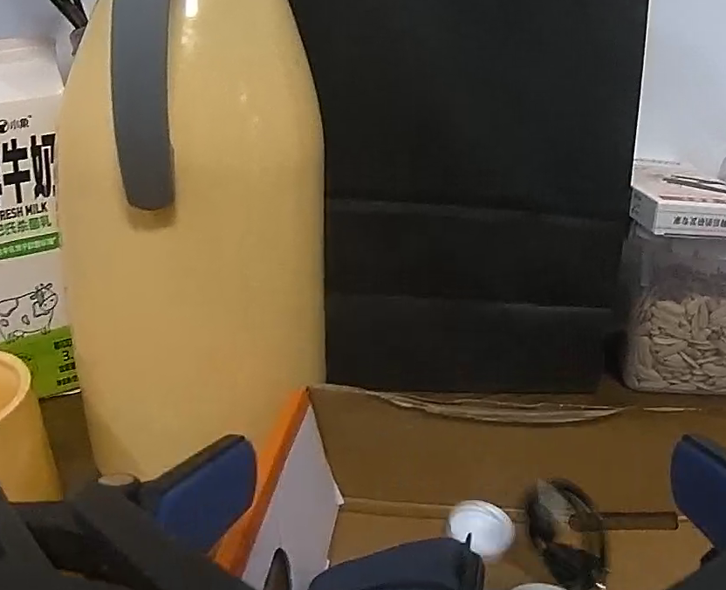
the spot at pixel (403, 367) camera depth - 44 cm.
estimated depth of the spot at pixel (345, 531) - 30 cm.
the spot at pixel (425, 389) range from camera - 45 cm.
